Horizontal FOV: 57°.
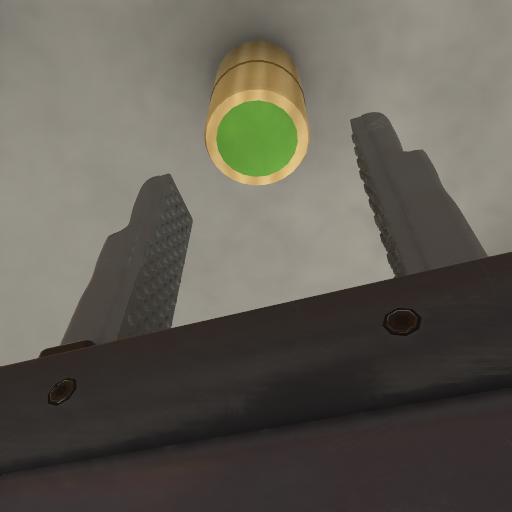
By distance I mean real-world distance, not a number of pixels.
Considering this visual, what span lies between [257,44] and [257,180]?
63 mm

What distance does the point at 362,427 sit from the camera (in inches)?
2.01

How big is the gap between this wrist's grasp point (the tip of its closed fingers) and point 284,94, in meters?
0.029

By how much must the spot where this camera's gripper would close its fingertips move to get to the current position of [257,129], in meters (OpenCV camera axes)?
(-0.003, -0.017, 0.011)

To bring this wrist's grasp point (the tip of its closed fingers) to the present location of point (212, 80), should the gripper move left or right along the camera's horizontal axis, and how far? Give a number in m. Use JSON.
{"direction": "left", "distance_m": 0.023}

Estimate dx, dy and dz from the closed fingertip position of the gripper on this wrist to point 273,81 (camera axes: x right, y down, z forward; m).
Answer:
(0.003, -0.033, 0.010)

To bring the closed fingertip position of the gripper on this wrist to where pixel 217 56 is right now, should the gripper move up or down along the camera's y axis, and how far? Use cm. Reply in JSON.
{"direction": "up", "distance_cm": 6.1}

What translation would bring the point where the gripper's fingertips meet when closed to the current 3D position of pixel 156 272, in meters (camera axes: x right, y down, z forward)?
(-0.029, 0.031, -0.029)

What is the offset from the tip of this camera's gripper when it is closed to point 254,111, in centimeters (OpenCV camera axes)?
(-0.4, -2.2, 0.7)

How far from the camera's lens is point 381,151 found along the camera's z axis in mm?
120

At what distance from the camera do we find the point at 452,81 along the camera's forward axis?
8.43 inches

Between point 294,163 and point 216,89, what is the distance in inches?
1.61

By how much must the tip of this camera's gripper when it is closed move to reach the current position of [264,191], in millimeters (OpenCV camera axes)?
(1, -7, 97)

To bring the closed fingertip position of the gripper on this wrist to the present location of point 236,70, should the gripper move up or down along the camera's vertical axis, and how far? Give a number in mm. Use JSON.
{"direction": "up", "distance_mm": 42}

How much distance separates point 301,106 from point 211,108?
0.031 metres

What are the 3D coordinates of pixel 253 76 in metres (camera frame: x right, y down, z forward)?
(-0.001, -0.063, 0.165)

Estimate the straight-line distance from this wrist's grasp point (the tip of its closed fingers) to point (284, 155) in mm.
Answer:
21

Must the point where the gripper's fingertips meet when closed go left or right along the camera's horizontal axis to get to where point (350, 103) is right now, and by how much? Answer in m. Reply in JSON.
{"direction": "right", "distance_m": 0.041}

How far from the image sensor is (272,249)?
275 millimetres

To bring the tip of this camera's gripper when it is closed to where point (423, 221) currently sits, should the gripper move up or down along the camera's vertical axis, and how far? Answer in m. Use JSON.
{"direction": "down", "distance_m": 0.020}
